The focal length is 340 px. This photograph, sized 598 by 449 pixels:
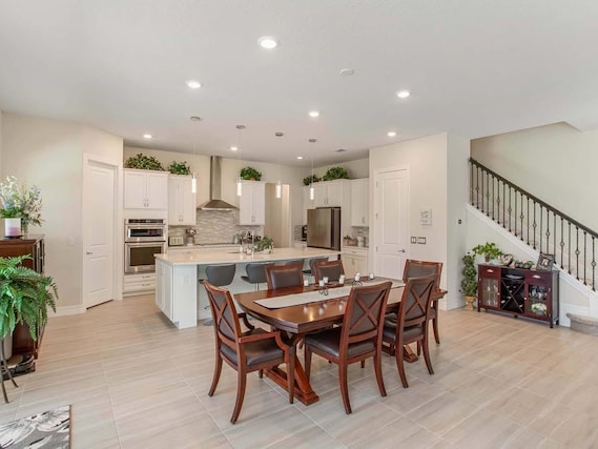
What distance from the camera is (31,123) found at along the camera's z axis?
16.0 ft

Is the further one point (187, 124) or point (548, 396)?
point (187, 124)

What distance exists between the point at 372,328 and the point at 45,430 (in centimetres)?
245

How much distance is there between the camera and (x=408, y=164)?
601 centimetres

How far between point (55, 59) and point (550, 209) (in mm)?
6463

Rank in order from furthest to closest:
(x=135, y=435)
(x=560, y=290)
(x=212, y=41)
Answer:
(x=560, y=290)
(x=212, y=41)
(x=135, y=435)

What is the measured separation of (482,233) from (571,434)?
12.4 ft

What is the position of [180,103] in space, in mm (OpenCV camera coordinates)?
(-1458, -1484, 4214)

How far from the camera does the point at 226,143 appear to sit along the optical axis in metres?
6.38

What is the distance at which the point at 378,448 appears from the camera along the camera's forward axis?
7.17ft

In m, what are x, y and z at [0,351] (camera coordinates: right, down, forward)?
(-2.54, 1.08, 2.93)

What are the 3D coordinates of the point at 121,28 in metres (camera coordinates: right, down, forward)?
(-1.34, -1.47, 2.59)

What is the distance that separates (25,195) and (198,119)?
2.23 m

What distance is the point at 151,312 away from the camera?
5.30 m

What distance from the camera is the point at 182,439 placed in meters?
2.29

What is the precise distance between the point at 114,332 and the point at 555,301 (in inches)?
234

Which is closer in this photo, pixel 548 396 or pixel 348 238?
pixel 548 396

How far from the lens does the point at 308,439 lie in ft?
7.48

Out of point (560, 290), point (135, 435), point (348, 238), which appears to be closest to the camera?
point (135, 435)

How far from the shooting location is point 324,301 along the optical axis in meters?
3.05

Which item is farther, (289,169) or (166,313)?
(289,169)

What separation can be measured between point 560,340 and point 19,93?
23.2 feet

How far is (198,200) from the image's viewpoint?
753 cm
